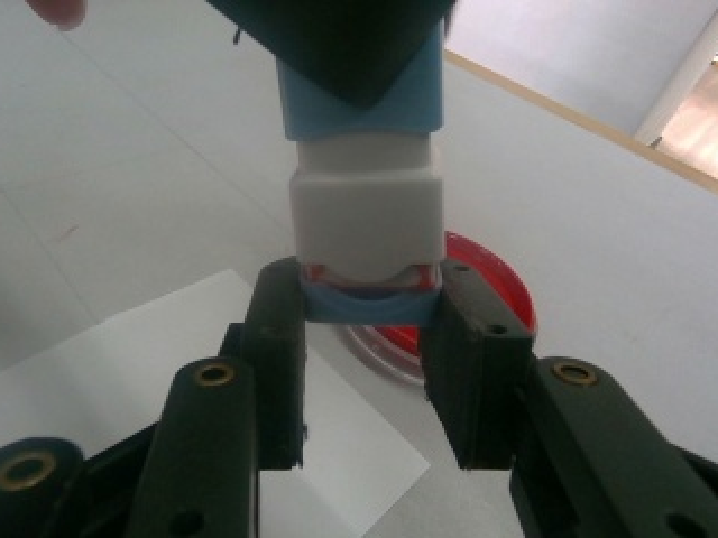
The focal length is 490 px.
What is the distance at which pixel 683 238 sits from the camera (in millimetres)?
304

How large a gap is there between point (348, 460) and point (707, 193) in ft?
1.130

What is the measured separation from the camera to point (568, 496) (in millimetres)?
58

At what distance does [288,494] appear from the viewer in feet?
0.449

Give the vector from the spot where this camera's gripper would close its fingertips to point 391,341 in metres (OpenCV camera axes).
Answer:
(0.011, 0.019, 0.059)

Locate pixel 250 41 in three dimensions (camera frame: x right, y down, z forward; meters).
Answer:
(-0.087, -0.182, 0.383)

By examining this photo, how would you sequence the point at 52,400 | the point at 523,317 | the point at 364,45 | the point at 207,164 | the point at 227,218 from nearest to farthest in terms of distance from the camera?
the point at 364,45 < the point at 52,400 < the point at 523,317 < the point at 227,218 < the point at 207,164

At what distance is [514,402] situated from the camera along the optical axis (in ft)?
0.249

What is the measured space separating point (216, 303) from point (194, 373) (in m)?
0.118

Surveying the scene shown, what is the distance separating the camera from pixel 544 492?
0.067 meters

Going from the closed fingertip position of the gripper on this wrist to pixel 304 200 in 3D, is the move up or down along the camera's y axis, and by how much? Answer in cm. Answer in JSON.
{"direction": "up", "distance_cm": 1.8}

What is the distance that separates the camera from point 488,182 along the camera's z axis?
0.991 ft

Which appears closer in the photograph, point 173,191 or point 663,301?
point 173,191

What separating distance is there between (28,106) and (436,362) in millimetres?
268

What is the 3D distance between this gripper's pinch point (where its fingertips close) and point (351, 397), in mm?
65

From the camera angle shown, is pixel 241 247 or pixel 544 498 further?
pixel 241 247

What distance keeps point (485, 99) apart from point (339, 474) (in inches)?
13.64

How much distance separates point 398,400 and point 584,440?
11.5cm

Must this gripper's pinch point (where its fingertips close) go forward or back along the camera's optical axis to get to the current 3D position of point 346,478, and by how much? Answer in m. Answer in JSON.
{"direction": "forward", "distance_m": 0.032}

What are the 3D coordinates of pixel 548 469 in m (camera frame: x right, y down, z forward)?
(0.025, 0.027, 0.067)

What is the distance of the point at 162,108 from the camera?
0.909ft

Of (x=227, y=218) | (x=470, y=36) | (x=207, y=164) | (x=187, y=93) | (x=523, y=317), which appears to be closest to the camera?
(x=523, y=317)

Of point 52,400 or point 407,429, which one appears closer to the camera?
point 52,400

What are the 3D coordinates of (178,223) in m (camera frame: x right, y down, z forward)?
(-0.080, -0.020, 0.209)

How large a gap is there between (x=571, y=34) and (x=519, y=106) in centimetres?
129.6

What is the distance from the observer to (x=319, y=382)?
0.167 m

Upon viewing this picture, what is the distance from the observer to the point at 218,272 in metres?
0.193
